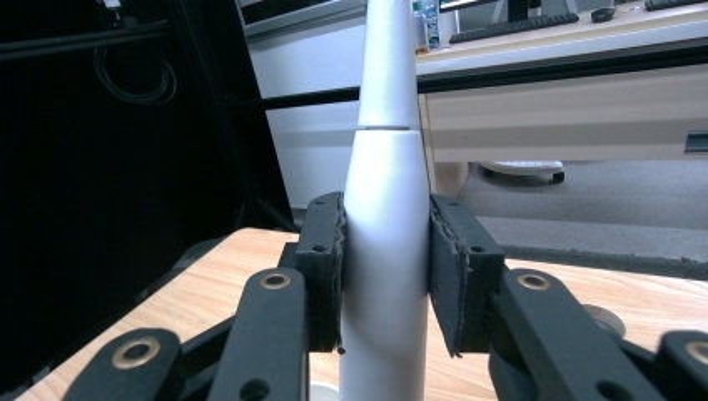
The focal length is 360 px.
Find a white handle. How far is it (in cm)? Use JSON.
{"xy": [384, 243], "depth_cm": 9.3}
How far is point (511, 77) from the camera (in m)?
0.920
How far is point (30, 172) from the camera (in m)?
1.001
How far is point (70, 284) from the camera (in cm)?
110.0
